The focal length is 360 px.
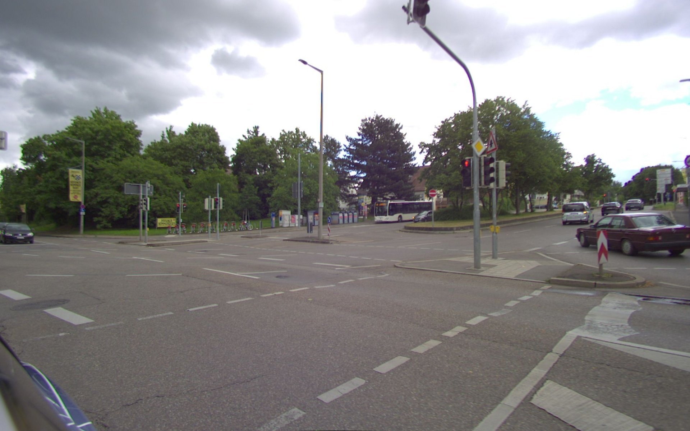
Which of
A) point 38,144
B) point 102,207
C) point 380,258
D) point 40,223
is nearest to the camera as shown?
point 380,258

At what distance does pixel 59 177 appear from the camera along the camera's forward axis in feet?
143

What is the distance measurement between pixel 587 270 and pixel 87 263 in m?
14.3

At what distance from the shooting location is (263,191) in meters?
62.0

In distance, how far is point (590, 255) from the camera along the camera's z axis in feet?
36.3

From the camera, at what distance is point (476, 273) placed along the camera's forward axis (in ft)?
28.3

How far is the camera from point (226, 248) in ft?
60.5

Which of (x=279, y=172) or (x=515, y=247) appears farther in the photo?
(x=279, y=172)

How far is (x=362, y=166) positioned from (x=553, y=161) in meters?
30.1

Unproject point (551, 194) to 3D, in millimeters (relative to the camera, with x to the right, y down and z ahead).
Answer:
(30306, -2807, 51356)

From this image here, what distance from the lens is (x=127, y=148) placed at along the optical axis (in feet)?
161

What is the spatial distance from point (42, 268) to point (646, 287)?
14.9 meters

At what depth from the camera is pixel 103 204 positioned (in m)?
47.2

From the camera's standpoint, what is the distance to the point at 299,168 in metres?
50.0

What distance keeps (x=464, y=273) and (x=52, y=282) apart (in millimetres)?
9533

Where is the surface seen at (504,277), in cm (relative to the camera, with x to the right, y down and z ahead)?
(379, 141, 824)

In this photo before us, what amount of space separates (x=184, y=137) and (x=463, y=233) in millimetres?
45627

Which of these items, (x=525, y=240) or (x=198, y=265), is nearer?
(x=198, y=265)

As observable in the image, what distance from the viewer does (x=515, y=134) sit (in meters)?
35.3

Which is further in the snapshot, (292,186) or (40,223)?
(40,223)

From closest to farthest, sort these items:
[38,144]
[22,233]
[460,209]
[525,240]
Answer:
[525,240] < [22,233] < [460,209] < [38,144]

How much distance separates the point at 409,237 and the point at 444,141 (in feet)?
63.8

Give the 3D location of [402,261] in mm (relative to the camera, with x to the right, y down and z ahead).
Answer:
(1928, 1422, 11060)
